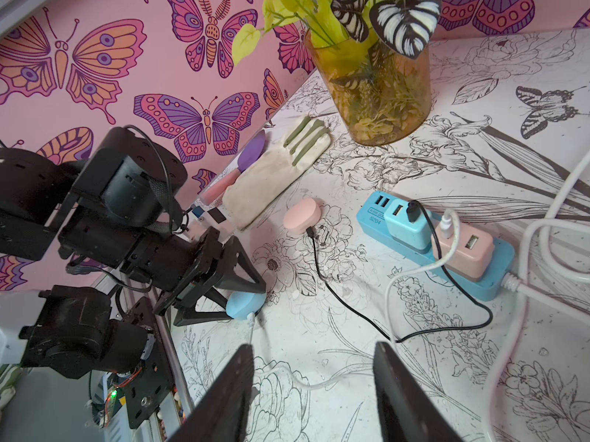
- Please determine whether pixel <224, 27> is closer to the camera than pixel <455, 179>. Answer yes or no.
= No
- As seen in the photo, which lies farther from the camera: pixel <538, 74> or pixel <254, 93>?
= pixel <254, 93>
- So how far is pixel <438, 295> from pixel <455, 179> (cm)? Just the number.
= 14.5
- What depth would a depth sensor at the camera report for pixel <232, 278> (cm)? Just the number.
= 28.4
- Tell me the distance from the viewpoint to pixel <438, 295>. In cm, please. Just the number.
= 24.7
